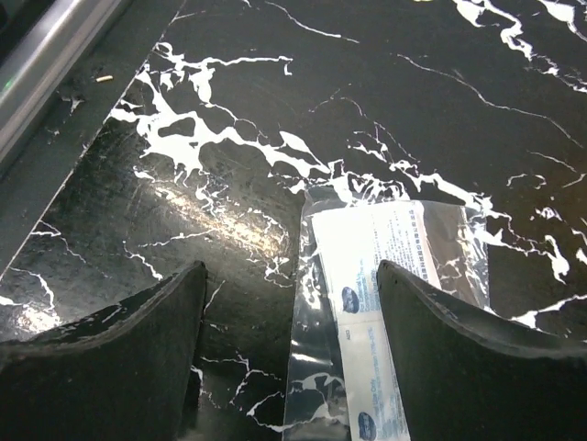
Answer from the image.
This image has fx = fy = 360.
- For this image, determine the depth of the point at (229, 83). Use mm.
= 177
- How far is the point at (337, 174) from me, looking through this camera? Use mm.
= 173
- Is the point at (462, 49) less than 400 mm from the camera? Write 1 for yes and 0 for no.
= 1
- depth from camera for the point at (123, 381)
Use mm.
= 77
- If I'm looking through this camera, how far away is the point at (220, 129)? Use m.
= 0.171
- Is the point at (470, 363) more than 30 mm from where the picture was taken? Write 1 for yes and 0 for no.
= 1
